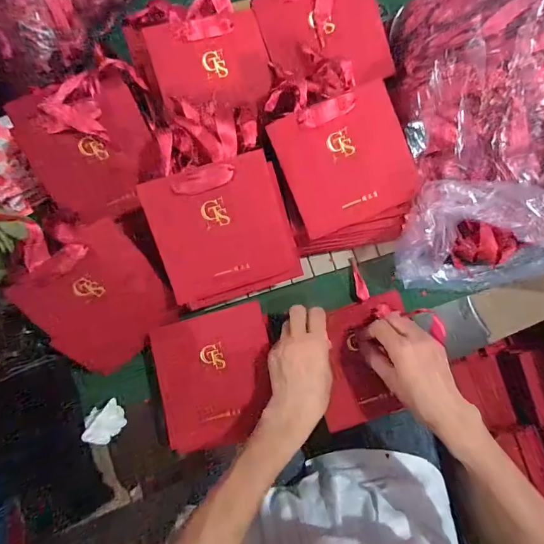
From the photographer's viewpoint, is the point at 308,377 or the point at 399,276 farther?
the point at 399,276

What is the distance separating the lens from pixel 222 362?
443 millimetres

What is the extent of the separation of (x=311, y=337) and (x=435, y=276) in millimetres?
185

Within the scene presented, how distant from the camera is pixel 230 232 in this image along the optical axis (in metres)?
0.40

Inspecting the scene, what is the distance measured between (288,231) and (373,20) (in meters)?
0.27

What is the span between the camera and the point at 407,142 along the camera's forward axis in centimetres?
41.3

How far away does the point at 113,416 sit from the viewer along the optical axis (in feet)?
1.51

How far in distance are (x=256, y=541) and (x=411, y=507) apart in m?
0.21

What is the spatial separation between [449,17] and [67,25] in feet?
1.58

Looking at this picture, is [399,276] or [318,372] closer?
[318,372]

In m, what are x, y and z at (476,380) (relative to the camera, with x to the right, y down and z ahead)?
(0.420, 0.221, 0.757)

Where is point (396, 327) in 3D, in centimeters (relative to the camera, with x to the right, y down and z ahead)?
(14.0, 6.2, 41.3)

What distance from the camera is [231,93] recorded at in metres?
0.44

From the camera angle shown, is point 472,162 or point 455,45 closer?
point 455,45

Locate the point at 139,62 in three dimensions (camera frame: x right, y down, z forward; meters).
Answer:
(-0.161, -0.256, 0.433)

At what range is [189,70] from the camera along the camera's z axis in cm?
41.9

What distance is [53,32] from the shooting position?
44.8 centimetres

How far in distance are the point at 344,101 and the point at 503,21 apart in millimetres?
188

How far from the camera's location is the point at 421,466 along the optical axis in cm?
52.4

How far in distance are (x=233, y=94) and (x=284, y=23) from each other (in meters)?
0.10

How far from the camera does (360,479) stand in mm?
504
